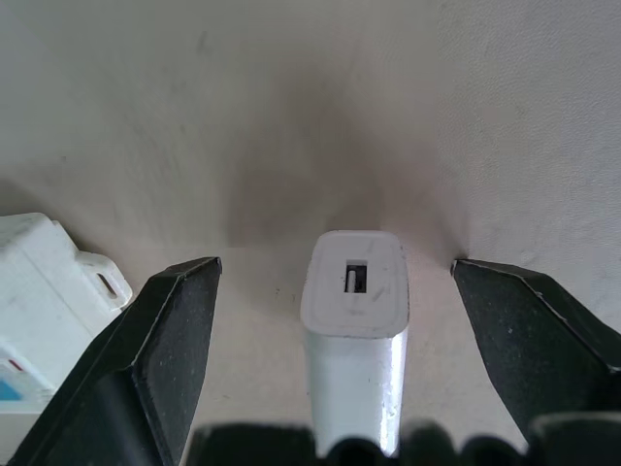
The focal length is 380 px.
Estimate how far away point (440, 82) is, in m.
0.083
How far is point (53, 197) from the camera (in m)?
0.111
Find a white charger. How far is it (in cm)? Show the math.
Location: (356, 295)
Edges: (306, 344), (406, 342)
Apparent size = √((406 − 306)² + (344 − 342)²) = 100 px
Real size ≈ 2.0 cm
Distance from the camera = focal length × real size ÷ apparent size = 380 × 2.0 ÷ 100 = 7.6 cm
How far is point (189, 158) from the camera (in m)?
0.100
